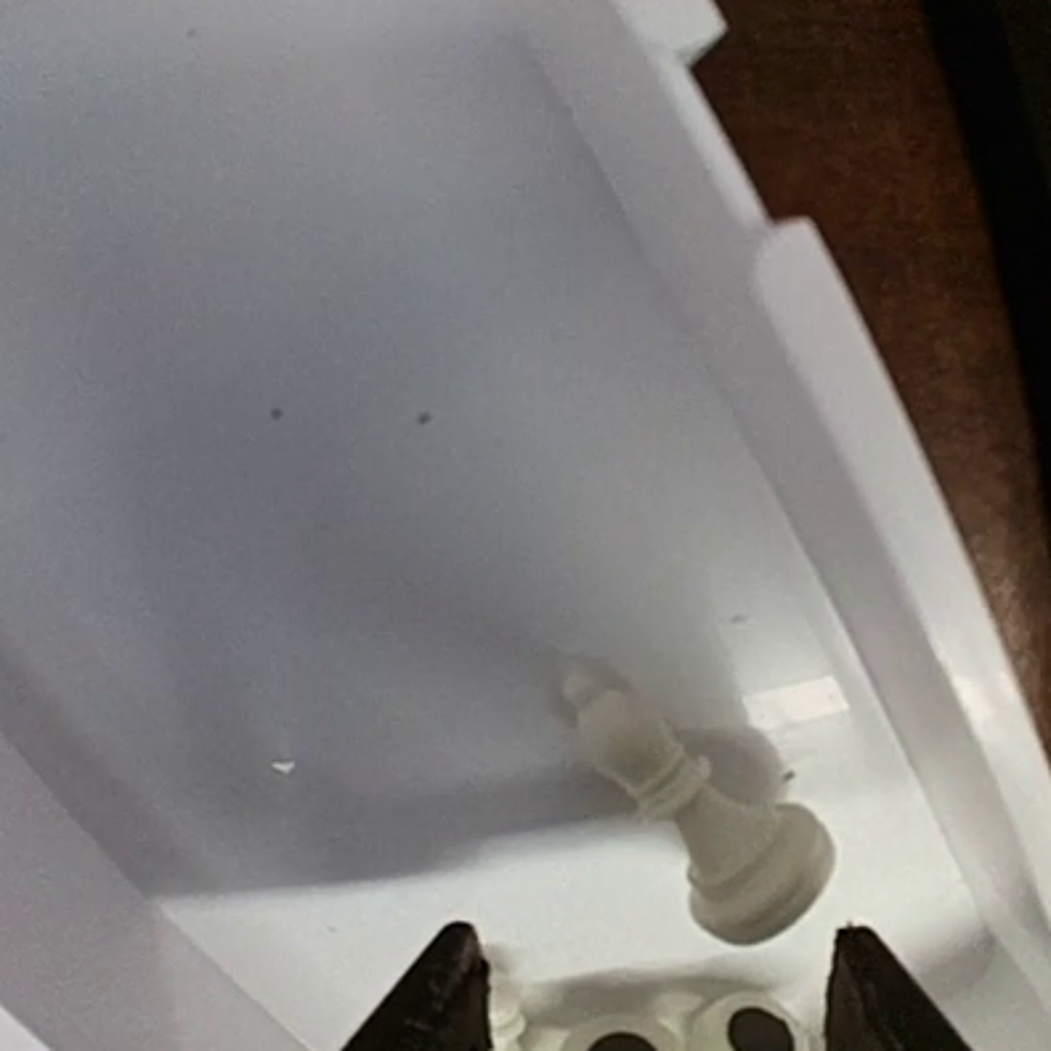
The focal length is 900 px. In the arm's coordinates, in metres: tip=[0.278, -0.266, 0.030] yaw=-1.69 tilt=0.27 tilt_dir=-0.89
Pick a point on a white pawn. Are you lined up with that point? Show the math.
White pawn: at (760, 877)
Going straight down, the gripper lands at: (633, 877)
Offset right in the image ≈ 0.012 m
Offset up in the image ≈ 0.009 m
Image right, in the arm's axes = (cos(yaw), sin(yaw)) = (cos(-1.69), sin(-1.69)) = (-0.119, -0.993)
Image up, in the arm's axes = (-sin(yaw), cos(yaw)) = (0.993, -0.119)
Move = offset right × image right + offset up × image up = 0.012 × (-0.119, -0.993) + 0.009 × (0.993, -0.119) = (0.008, -0.013) m
Goal = tip + move = (0.278, -0.266) + (0.008, -0.013) = (0.286, -0.279) m
Length of the move = √(0.008² + (-0.013)²) = 0.015 m
Lined up (within 0.02 m)? 0.015 < 0.02, so yes
